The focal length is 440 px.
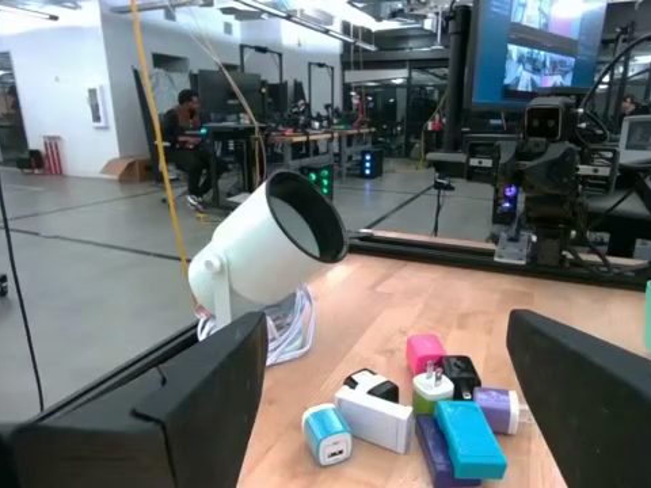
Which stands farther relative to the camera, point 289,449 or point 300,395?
point 300,395

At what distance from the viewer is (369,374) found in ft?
1.264

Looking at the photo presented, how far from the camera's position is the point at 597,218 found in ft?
2.858

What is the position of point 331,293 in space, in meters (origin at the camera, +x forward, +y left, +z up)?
(0.642, -0.010, -0.072)

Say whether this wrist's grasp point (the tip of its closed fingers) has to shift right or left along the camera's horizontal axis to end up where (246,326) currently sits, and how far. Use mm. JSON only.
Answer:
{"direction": "left", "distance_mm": 32}

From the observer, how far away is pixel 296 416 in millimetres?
383

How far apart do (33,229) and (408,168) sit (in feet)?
14.550

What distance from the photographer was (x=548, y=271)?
68.4 centimetres

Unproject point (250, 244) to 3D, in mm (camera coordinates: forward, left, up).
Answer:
(416, 70, -1)

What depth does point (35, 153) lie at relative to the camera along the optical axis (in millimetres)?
6510

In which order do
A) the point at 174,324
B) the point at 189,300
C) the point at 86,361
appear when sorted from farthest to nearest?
the point at 189,300 → the point at 174,324 → the point at 86,361

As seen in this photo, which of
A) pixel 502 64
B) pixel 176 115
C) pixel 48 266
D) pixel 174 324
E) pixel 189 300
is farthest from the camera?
pixel 176 115

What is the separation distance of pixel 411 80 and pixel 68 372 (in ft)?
16.742

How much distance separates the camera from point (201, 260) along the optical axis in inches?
17.89

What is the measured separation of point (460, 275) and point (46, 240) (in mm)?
4209

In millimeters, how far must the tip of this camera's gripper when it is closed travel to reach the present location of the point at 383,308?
493

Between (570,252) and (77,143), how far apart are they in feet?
23.354

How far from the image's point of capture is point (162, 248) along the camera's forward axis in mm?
3691

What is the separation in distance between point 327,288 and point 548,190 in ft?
1.086

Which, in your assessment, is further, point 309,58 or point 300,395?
point 309,58

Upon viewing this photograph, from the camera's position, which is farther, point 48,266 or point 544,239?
point 48,266

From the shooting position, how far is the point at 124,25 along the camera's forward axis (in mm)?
6169

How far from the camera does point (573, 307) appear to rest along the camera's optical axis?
0.583 m

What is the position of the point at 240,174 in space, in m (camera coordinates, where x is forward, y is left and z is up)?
(5.083, 0.961, 0.796)

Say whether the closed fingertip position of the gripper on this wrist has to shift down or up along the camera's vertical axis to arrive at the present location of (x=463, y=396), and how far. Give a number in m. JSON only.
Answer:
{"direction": "down", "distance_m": 0.110}

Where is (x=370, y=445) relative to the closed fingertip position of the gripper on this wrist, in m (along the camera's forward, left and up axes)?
(0.239, -0.021, -0.141)

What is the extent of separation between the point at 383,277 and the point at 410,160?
5.538 metres
